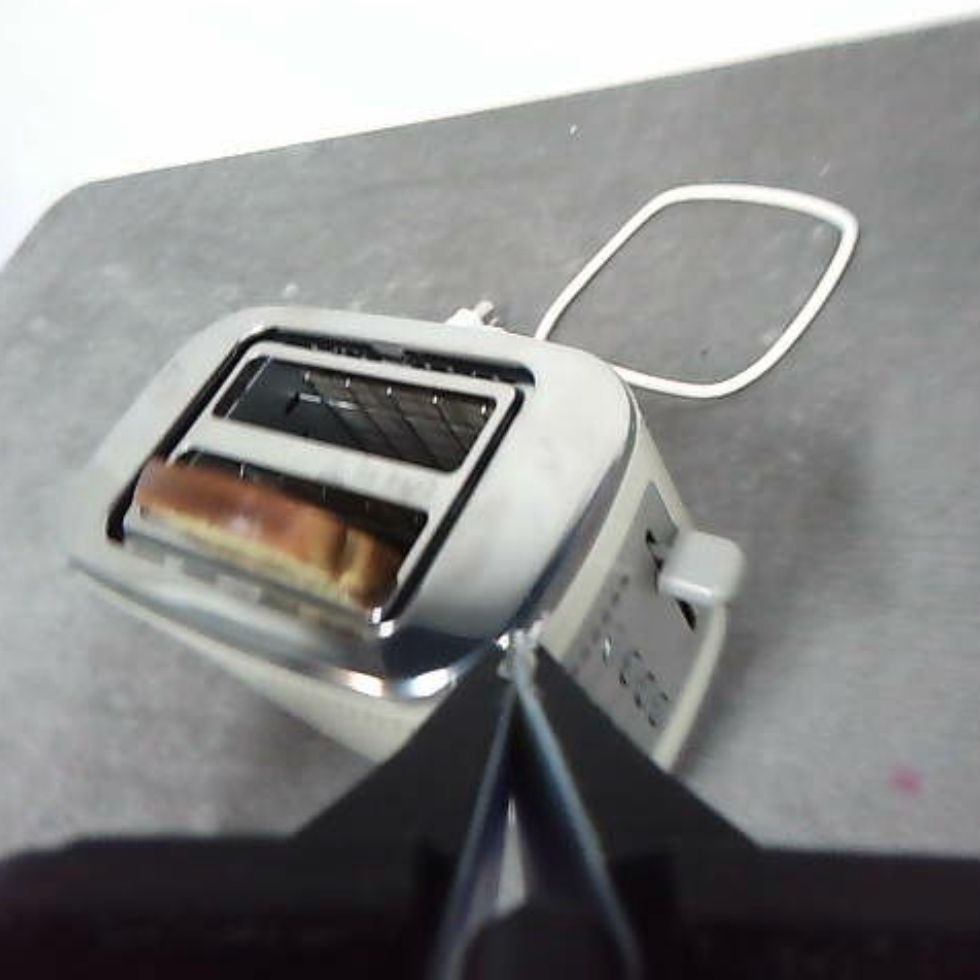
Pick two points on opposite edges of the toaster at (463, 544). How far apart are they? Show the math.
Actual size ≈ 28.5 cm
Endpoints: (70, 503), (739, 574)
Size in the image = √((739 - 70)² + (574 - 503)²) = 673 px
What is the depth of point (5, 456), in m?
0.792
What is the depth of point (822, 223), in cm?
59.4
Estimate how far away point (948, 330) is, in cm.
51.4
